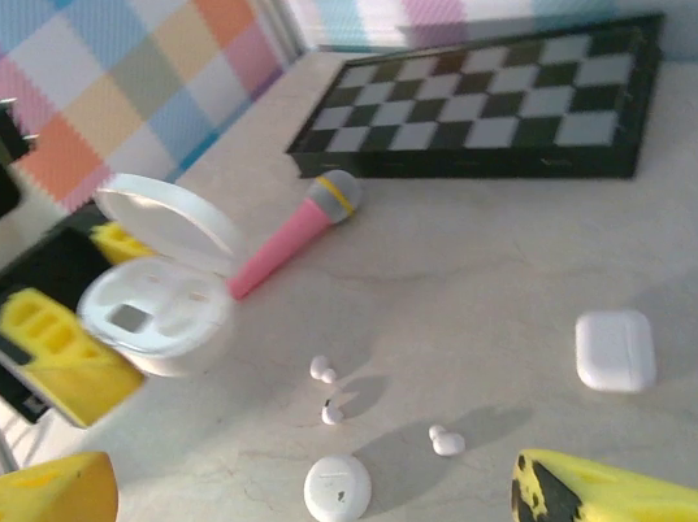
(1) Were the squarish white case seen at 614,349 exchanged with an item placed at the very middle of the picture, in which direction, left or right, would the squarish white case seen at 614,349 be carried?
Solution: left
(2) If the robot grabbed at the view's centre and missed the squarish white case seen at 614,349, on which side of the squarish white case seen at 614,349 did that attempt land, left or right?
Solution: left
